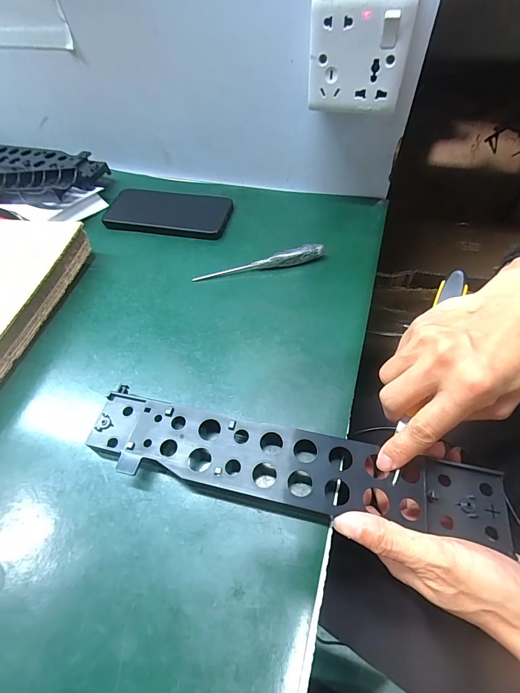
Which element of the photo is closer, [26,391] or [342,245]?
[26,391]

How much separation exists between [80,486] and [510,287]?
1.165ft

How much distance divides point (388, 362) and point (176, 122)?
0.413 m

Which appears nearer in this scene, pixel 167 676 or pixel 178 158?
pixel 167 676

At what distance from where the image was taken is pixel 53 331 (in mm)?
358

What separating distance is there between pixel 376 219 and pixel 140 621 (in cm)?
46.1

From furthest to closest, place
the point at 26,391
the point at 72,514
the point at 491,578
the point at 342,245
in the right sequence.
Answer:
the point at 342,245 > the point at 26,391 > the point at 72,514 > the point at 491,578

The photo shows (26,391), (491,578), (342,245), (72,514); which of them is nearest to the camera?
(491,578)

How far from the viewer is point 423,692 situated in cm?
28.6

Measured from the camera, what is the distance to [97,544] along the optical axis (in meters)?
0.244

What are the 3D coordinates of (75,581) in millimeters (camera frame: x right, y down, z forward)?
(-127, 162, 232)

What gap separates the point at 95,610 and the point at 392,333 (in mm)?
676

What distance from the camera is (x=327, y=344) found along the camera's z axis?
33.5 cm

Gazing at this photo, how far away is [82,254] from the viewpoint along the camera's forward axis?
15.73 inches

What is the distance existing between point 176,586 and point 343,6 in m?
0.462

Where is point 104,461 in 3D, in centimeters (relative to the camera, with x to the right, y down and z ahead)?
(-12.9, 9.6, 27.9)

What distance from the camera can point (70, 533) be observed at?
249 mm

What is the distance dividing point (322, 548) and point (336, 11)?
1.398ft

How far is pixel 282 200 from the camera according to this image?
0.472 m

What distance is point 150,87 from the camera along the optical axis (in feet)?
1.331

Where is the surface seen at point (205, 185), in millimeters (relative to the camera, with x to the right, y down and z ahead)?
(-79, -235, 491)

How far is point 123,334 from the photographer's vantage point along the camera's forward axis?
1.163ft

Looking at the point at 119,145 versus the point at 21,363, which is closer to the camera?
the point at 21,363
